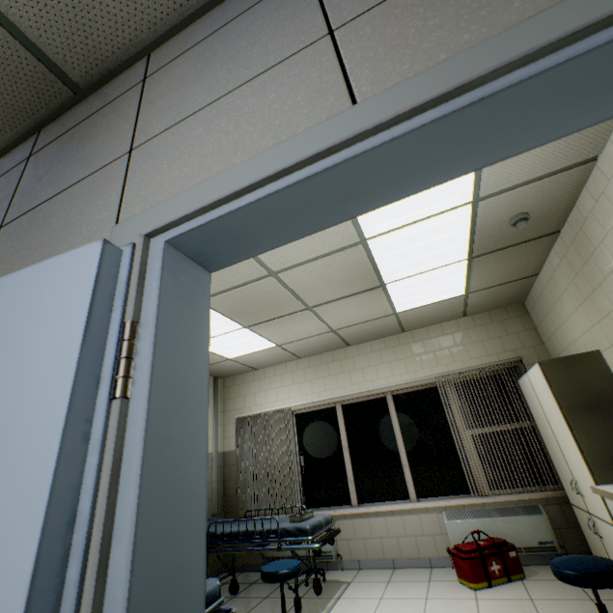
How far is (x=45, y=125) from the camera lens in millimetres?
1715

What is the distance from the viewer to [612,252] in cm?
259

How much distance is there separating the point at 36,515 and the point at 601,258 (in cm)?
389

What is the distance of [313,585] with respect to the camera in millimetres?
3875

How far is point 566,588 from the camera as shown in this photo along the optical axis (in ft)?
10.4

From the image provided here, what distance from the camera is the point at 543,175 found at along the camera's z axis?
2529 mm

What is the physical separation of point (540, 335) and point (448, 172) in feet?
16.7

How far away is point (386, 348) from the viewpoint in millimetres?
5531

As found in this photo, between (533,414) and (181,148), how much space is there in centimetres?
501

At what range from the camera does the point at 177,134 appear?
107 centimetres

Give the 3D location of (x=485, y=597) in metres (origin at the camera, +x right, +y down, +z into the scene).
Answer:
(1.85, 3.01, 3.21)

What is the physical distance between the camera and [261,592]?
415 cm

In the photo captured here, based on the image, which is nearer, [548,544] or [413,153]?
[413,153]

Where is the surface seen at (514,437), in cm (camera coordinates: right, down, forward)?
(299, 189, 446)

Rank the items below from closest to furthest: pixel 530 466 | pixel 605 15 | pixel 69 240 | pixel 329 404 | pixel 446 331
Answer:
pixel 605 15
pixel 69 240
pixel 530 466
pixel 446 331
pixel 329 404

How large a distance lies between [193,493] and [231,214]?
0.68 m

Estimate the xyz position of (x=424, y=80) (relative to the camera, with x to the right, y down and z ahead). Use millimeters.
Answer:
(253, -486, 664)

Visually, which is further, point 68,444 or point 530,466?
point 530,466

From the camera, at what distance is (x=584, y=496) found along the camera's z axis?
3192 millimetres

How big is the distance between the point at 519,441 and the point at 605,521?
158 centimetres

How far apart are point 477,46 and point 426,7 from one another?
28cm

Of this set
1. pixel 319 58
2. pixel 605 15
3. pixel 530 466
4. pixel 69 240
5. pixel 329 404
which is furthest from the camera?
pixel 329 404
